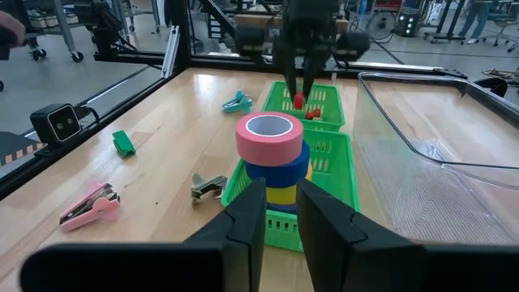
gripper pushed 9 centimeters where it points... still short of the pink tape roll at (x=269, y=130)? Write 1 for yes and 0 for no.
1

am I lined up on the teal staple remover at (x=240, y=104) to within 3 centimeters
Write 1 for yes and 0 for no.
0

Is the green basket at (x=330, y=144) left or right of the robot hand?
Looks like right.

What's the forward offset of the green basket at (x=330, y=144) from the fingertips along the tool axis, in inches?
8.3 inches from the fingertips.

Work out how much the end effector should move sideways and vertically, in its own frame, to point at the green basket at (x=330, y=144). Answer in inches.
The gripper should go 3.1 inches right and 2.3 inches down.

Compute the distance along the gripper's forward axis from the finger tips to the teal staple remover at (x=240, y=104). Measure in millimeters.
392 millimeters along the approach axis.

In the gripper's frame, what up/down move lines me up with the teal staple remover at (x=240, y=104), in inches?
You'd move 1.7 inches down.

